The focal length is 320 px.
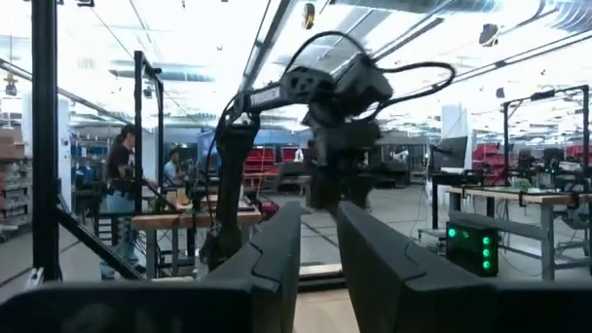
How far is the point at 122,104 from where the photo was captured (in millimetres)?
4981

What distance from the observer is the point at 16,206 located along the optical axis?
4616 mm

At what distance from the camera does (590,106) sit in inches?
113.59

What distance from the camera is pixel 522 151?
3575mm

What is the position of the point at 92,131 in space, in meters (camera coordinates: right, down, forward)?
(-3.166, -0.538, 4.831)

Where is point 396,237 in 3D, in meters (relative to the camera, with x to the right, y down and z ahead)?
(0.024, 0.017, 0.076)

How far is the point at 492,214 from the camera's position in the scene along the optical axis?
349.8 centimetres

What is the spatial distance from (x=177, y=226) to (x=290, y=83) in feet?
5.372

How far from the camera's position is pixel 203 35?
4.523m

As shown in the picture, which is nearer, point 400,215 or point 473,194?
point 473,194

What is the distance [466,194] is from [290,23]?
2.920 meters

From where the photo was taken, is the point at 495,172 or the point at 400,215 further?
the point at 400,215

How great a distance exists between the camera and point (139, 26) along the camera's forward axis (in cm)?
428.0

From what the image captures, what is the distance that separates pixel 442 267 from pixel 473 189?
3.849m

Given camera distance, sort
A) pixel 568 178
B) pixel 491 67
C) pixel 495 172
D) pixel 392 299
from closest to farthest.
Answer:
pixel 392 299 → pixel 568 178 → pixel 495 172 → pixel 491 67

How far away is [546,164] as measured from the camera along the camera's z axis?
3153 millimetres

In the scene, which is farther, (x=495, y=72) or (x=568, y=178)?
(x=495, y=72)

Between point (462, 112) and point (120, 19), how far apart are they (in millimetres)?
4870

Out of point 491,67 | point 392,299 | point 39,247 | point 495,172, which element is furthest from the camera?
point 491,67

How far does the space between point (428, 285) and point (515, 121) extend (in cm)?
453.8

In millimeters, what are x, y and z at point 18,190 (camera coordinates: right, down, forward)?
(-4275, 369, 4758)

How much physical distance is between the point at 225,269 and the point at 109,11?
16.409 ft

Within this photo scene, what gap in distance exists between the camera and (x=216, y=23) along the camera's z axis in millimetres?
4246
